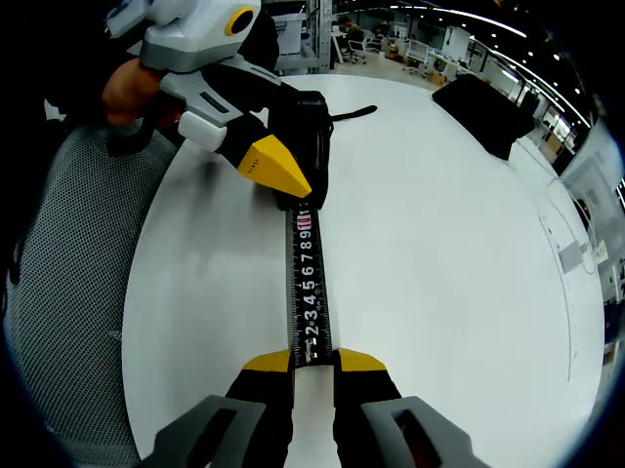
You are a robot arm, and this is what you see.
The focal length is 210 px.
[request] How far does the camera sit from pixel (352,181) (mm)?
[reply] 190 mm
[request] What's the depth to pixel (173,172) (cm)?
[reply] 21.4 cm
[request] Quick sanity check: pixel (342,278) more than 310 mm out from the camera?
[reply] No
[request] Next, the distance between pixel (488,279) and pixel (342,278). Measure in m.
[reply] 0.143 m
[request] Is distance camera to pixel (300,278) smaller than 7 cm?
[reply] No
